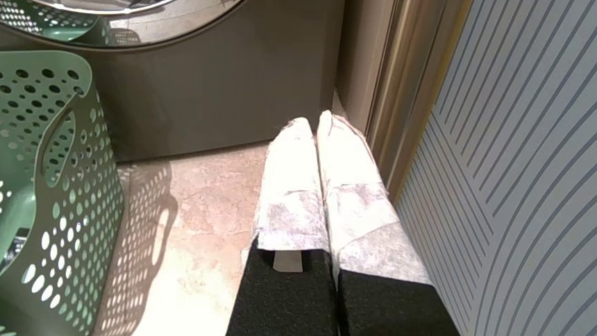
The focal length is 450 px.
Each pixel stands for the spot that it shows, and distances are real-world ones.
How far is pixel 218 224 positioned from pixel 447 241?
0.498 m

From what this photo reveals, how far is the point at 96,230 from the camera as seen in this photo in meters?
0.664

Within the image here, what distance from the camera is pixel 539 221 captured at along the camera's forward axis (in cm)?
28.7

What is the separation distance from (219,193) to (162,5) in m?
0.377

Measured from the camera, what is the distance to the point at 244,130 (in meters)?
0.875

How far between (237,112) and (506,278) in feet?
1.957

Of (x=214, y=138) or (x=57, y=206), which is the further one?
(x=214, y=138)

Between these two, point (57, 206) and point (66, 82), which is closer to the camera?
point (57, 206)

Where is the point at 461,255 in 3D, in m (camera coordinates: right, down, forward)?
(0.141, 0.076, 0.396)

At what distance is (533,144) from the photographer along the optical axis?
11.02 inches

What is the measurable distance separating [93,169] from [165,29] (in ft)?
0.753

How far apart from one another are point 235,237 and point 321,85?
12.72 inches

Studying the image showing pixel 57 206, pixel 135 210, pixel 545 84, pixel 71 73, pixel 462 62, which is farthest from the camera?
pixel 135 210

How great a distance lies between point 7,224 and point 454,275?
2.518 feet

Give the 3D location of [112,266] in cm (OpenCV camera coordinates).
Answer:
(-32.1, 17.1, 76.6)

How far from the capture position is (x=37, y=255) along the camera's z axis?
0.490 m

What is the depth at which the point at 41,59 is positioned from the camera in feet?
2.094

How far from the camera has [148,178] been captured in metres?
0.876

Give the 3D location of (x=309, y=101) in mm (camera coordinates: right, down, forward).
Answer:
(21, -128, 857)

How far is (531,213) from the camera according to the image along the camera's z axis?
0.962 ft

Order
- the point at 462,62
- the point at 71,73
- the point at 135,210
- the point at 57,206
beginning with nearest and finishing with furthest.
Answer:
the point at 462,62, the point at 57,206, the point at 71,73, the point at 135,210

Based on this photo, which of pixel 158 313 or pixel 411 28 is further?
pixel 158 313

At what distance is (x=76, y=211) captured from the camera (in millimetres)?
585
